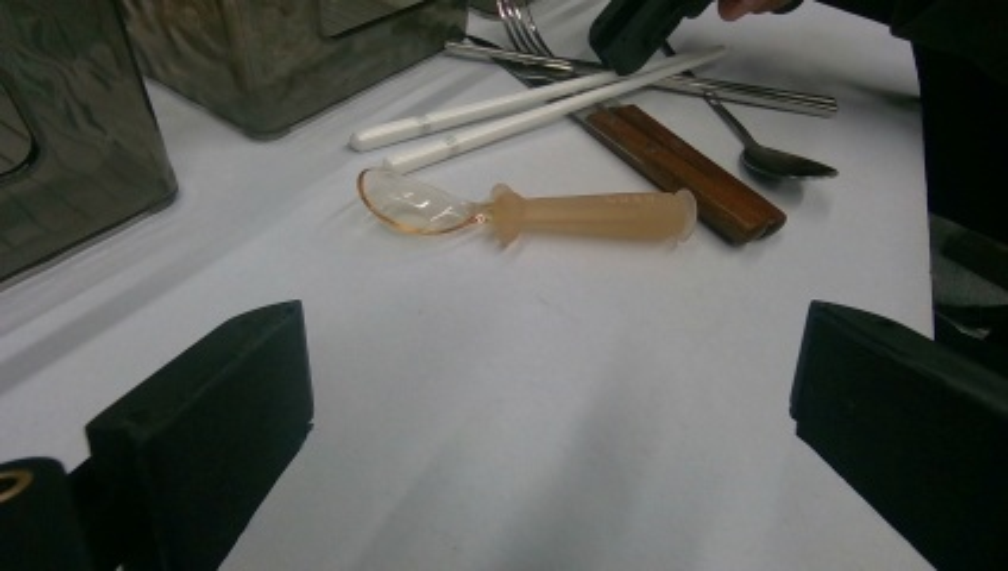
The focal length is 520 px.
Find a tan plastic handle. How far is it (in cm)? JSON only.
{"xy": [635, 215], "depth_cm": 19.9}
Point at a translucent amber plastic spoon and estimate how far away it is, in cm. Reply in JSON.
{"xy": [414, 208], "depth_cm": 19.5}
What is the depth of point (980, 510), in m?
0.061
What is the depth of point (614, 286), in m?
0.188
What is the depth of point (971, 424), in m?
0.060
